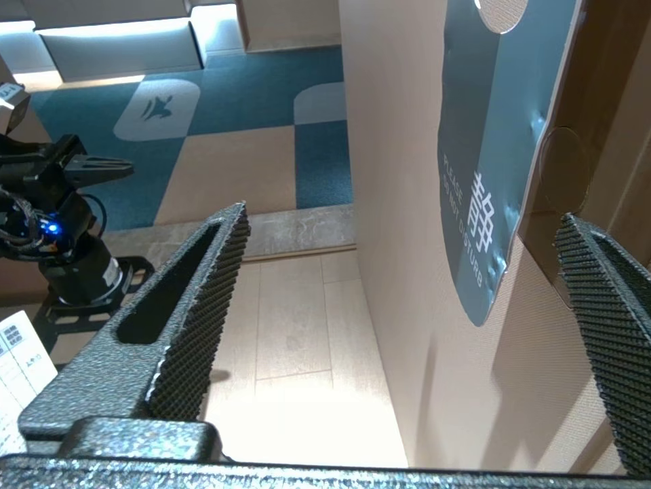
In this photo, of the point at column 308, row 174 and the point at column 116, row 331, the one closer to the camera is the point at column 116, row 331.
The point at column 269, row 298 is at a depth of 134 cm.
As the crow flies, the point at column 269, row 298 to the point at column 268, row 131 is 105 cm.
Of the point at column 66, row 215 and the point at column 174, row 157, the one nearer the lens is the point at column 66, row 215.
The point at column 85, row 85 sits deeper in the scene than the point at column 268, row 131, by 77 cm.
The straight-line distance between the point at column 85, row 85 and the point at column 308, row 174 is 195 cm.
The actual distance between the point at column 66, row 215 and the point at column 174, row 157 is close to 154 cm.
